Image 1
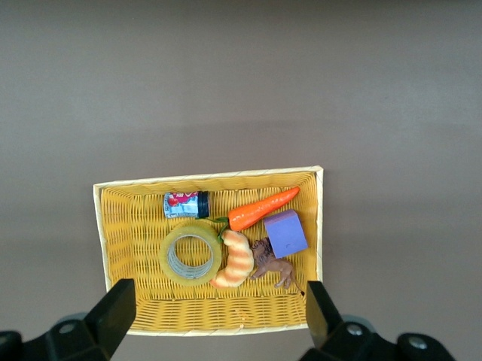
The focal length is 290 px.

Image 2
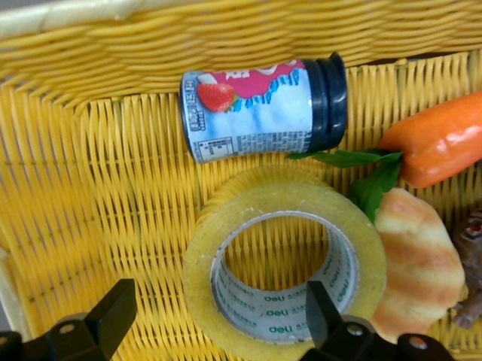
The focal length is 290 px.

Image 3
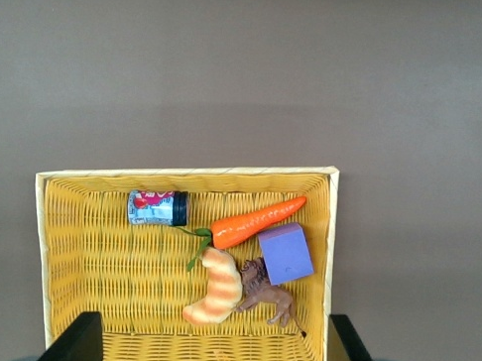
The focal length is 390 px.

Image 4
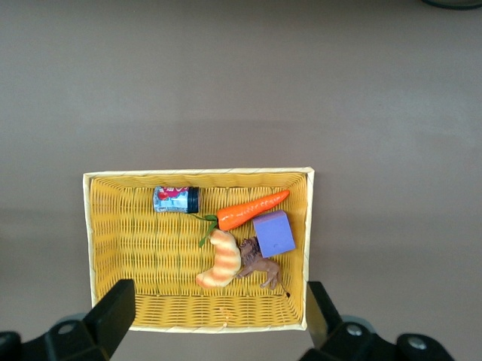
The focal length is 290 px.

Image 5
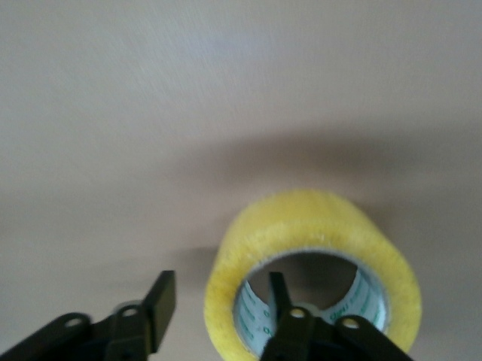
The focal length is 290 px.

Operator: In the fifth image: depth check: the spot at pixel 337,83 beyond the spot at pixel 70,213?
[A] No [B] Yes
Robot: A
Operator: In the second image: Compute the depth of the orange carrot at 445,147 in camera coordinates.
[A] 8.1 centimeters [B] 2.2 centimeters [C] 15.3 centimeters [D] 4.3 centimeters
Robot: C
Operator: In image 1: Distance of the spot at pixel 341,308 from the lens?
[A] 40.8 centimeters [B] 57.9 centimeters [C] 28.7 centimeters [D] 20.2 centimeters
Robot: B
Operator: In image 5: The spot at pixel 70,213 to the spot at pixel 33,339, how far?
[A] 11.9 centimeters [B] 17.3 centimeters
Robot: A
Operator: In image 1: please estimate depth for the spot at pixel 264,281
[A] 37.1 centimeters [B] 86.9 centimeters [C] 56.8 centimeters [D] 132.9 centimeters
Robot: C
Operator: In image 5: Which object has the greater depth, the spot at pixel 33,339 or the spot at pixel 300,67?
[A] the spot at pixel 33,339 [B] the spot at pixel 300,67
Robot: B
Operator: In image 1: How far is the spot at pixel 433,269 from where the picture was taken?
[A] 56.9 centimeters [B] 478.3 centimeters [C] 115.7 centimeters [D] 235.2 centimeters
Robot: A
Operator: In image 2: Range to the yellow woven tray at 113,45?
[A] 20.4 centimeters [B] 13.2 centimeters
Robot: B
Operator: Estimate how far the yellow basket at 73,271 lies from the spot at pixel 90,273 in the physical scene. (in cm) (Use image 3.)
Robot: 2.4 centimeters
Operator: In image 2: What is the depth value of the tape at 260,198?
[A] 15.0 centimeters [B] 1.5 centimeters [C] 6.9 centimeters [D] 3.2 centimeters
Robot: A
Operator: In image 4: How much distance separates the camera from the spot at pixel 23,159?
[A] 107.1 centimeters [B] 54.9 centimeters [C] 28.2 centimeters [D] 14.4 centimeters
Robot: B
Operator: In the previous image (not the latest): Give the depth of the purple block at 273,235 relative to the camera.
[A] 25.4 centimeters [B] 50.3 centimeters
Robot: B
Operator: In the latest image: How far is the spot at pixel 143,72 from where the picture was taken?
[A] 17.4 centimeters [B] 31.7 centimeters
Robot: A
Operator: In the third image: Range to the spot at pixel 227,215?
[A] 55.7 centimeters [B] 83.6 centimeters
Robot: A
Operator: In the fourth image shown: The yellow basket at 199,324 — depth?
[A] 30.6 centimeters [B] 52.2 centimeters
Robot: B
